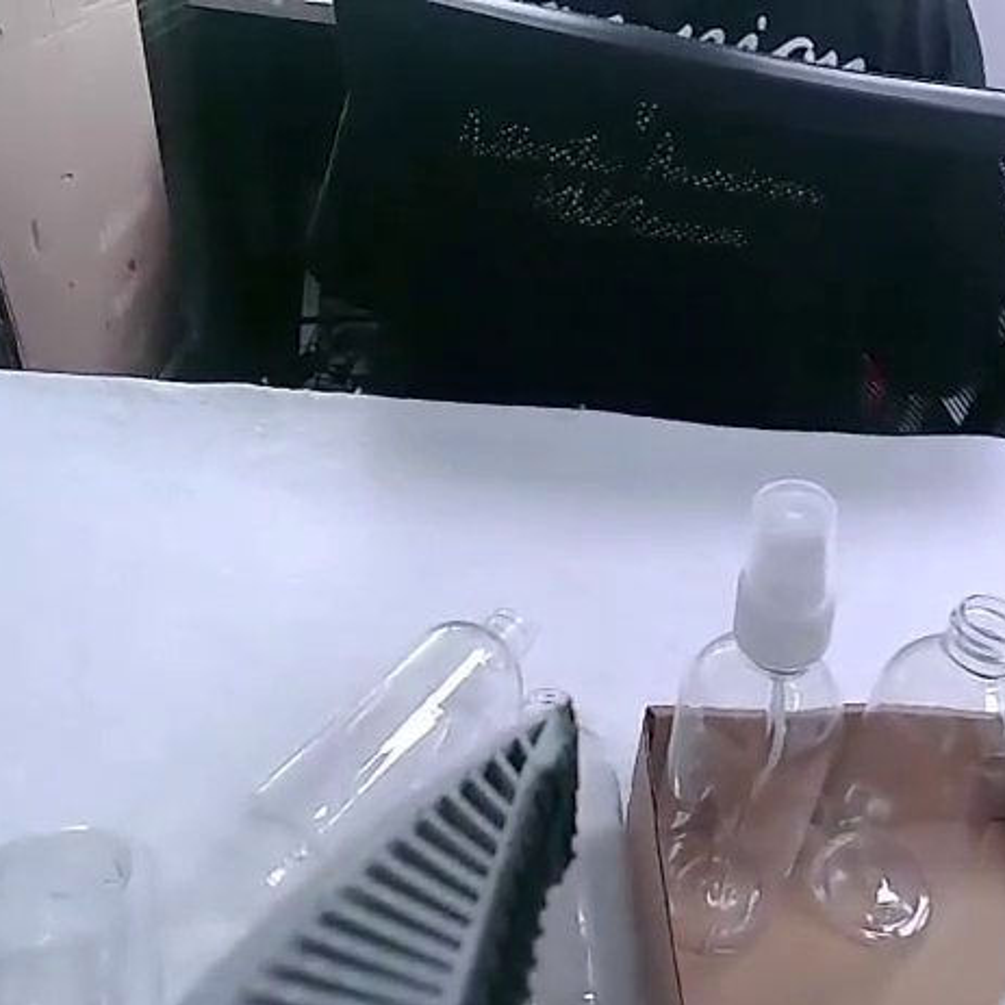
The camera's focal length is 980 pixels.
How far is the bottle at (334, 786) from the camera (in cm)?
26.6
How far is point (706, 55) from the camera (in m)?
0.41
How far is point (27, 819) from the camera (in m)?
0.24
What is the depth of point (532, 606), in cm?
32.2
